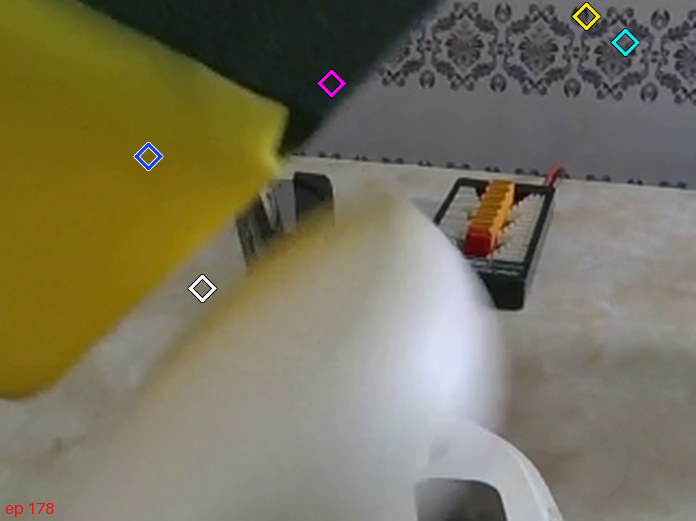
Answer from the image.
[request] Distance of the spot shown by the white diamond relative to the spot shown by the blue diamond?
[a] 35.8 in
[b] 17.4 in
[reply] b
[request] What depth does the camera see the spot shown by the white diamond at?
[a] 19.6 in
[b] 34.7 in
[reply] a
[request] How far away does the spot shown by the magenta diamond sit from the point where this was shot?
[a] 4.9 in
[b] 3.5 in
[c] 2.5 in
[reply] c
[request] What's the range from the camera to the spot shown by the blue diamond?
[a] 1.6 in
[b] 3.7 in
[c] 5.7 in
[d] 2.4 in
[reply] d
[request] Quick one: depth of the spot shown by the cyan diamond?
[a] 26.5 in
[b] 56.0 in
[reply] a
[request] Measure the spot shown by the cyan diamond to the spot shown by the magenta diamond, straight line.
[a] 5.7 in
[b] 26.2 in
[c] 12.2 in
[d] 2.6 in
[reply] b
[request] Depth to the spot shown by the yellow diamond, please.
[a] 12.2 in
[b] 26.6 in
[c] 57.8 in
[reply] b
